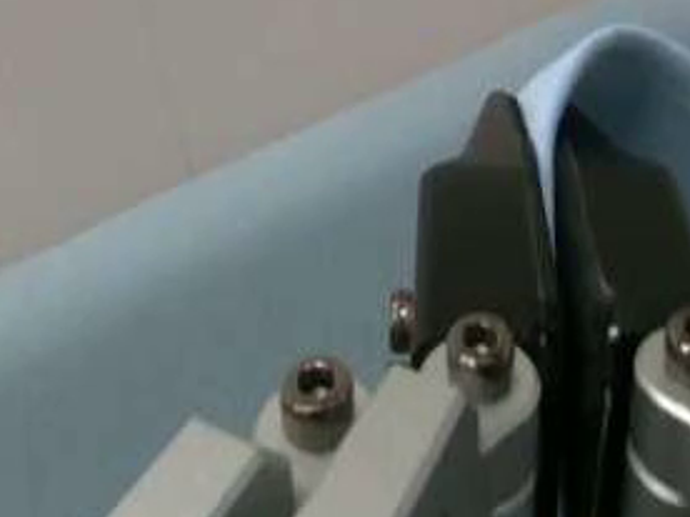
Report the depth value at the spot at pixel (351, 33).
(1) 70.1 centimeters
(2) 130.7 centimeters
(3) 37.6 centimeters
(1)
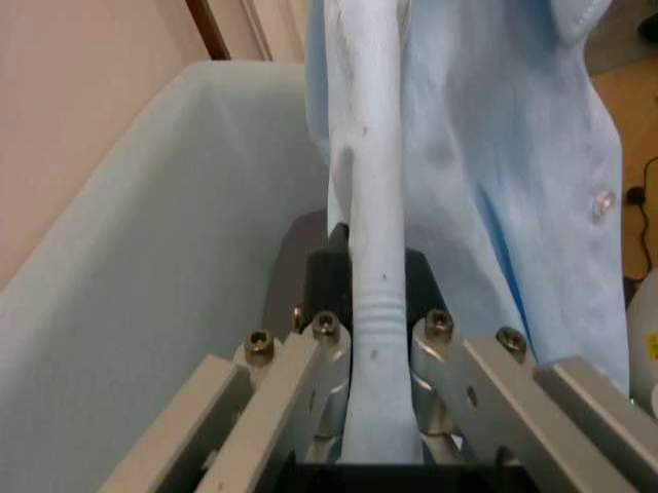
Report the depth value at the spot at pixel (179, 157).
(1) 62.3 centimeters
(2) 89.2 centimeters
(1)
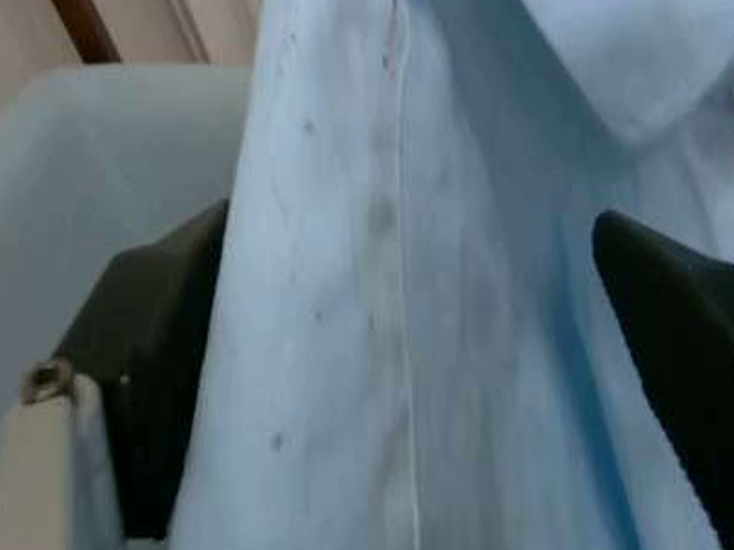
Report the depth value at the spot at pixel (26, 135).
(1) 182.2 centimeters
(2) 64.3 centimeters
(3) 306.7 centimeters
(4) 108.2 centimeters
(2)
